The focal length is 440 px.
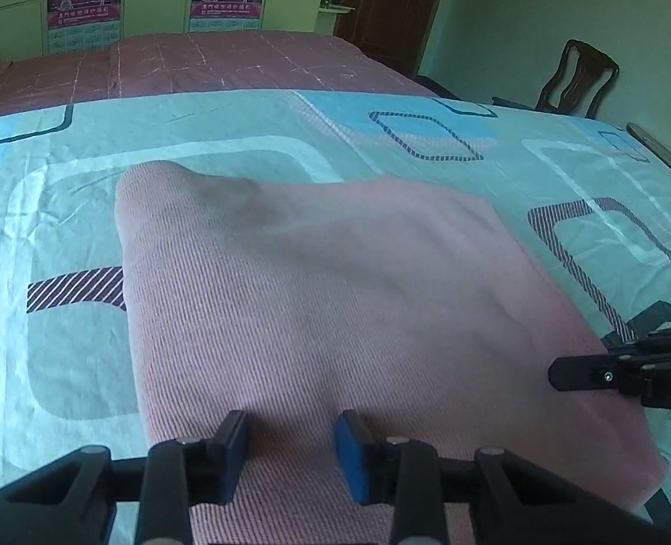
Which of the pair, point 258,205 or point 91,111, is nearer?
point 258,205

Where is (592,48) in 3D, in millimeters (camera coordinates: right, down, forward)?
(1511, -1335, 1967)

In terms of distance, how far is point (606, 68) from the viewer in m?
1.925

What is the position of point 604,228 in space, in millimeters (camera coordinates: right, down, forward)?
(294, -56, 409)

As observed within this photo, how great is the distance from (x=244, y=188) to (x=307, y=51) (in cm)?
142.6

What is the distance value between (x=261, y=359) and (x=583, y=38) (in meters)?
2.854

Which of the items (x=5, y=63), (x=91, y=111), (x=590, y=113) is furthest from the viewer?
(x=590, y=113)

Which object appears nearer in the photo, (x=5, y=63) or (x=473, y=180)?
(x=473, y=180)

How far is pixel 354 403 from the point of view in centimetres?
15.5

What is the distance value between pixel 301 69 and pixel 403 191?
1130 mm

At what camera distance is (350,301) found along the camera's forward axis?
19.1cm

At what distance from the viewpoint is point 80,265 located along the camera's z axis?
21.6 centimetres

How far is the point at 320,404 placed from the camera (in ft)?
0.495

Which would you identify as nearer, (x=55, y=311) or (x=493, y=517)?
(x=493, y=517)

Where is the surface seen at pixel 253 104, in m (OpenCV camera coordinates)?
(-0.079, -0.172, 0.415)

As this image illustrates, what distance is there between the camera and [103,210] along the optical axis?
254 mm

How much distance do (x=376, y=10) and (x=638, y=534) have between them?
11.157 ft

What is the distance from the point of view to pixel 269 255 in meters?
0.196

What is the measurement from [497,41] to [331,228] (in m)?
3.160

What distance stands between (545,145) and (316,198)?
1.448 feet

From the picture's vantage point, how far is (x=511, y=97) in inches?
104.97

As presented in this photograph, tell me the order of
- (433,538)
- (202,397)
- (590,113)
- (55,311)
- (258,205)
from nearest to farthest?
1. (433,538)
2. (202,397)
3. (55,311)
4. (258,205)
5. (590,113)

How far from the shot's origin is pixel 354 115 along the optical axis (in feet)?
1.447
